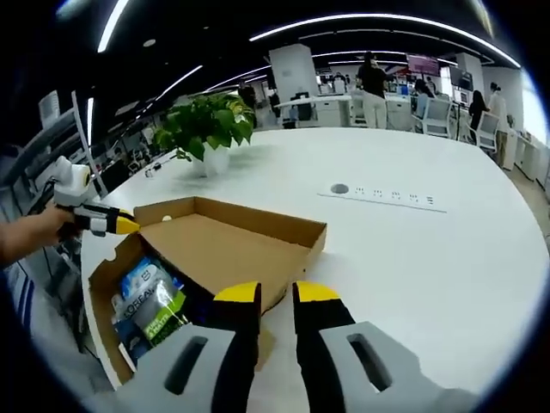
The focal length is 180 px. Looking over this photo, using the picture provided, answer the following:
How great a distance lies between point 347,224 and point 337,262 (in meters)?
0.081

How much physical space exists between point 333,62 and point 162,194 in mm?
6516

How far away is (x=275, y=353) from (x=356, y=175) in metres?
0.409

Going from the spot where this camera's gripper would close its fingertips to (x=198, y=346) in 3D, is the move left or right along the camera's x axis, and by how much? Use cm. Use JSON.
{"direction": "left", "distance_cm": 4.1}

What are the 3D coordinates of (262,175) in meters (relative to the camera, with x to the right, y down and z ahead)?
(-0.039, -0.083, 0.528)

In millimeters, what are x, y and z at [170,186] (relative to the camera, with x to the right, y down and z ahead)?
(-438, -71, 662)

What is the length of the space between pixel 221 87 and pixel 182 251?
647.9 cm

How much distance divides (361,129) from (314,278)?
2.538 ft

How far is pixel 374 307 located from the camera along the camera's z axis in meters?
0.167

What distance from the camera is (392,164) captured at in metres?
0.423

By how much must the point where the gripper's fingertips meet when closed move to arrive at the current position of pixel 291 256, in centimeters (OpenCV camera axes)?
(1.0, 1.5, 10.4)

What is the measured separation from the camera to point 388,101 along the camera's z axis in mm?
1935

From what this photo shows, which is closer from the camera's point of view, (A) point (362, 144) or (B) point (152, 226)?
(B) point (152, 226)

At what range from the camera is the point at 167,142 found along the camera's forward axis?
49.8cm

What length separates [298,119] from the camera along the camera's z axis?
4209 millimetres

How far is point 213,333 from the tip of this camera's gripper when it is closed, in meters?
0.081

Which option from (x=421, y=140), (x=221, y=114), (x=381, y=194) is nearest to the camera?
(x=381, y=194)

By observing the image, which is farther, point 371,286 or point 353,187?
point 353,187

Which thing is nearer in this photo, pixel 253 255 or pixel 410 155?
pixel 253 255

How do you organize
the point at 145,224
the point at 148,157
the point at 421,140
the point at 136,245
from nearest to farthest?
the point at 136,245 < the point at 145,224 < the point at 421,140 < the point at 148,157

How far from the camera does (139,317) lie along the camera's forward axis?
13.8cm

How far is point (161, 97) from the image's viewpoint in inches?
182.63

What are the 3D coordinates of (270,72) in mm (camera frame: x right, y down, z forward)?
(-182, -4178, 4704)

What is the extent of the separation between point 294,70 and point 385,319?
5963 millimetres

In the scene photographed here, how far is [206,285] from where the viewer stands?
0.516 feet

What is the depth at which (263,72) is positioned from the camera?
4.722 metres

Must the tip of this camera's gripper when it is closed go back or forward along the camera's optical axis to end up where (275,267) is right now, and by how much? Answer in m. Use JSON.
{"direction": "forward", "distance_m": 0.079}
